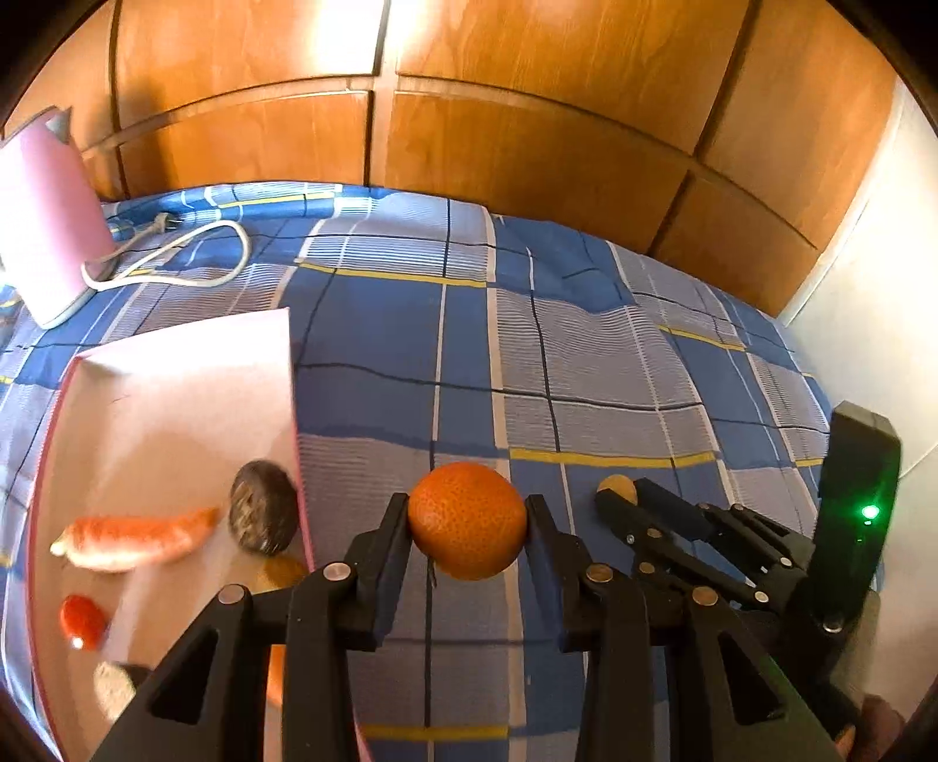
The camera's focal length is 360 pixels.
Question: To push the orange at 467,517 toward the dark brown fruit at 265,512, should I put my hand on the left or right side of the orange at 467,517, as seen from the camera?
A) left B) right
Answer: B) right

Question: If you stood in front of the camera facing into its lens, which hand would be on the side of the dark brown fruit at 265,512: right or left?
A) right B) left
Answer: A) right

Question: If a divider were set up midway between the carrot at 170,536 and the orange at 467,517, which compartment would the carrot end up in, from the camera's view: right or left?
A) left B) right
Answer: A) left

